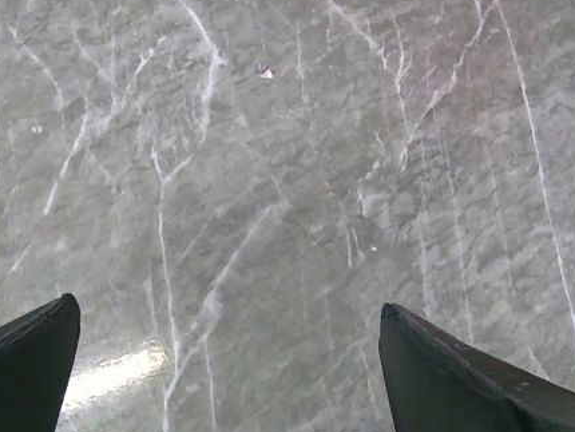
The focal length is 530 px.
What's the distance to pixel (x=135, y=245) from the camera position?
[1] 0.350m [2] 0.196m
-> 1
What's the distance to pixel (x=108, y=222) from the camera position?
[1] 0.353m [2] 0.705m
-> 1
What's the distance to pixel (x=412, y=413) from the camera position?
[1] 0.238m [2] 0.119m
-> 2
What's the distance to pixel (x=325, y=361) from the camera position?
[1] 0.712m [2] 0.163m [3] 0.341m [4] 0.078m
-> 3
